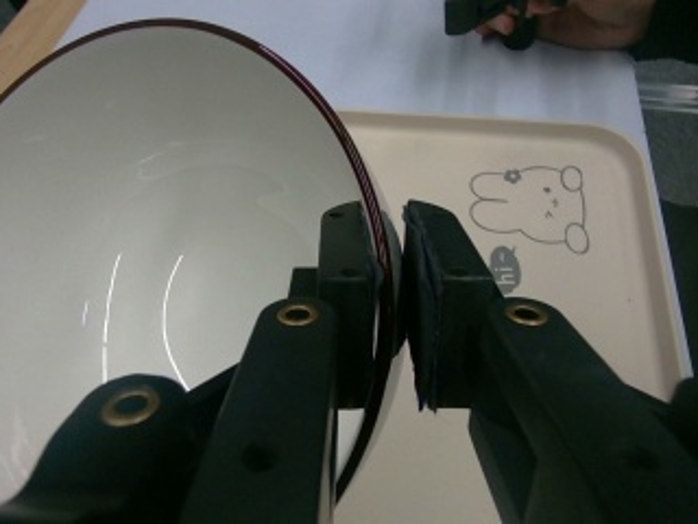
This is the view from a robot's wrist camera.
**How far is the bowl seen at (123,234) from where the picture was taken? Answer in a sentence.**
Seen from the camera, the bowl seen at (123,234) lies at a depth of 0.142 metres.

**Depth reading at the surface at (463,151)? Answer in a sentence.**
From the viewpoint of this photo, the surface at (463,151) is 0.329 metres away.

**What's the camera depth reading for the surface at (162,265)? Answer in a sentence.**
In this image, the depth of the surface at (162,265) is roughly 0.145 metres.

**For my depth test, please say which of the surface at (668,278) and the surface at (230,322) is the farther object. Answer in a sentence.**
Checking the surface at (668,278) against the surface at (230,322), the farther from the camera turns out to be the surface at (668,278).

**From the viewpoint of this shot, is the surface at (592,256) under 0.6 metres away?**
Yes.

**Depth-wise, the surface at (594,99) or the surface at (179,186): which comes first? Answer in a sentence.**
Between the surface at (594,99) and the surface at (179,186), the one that comes first in depth is the surface at (179,186).

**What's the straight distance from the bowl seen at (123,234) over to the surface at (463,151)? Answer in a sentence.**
Measured point to point, the bowl seen at (123,234) and the surface at (463,151) are 0.248 metres apart.

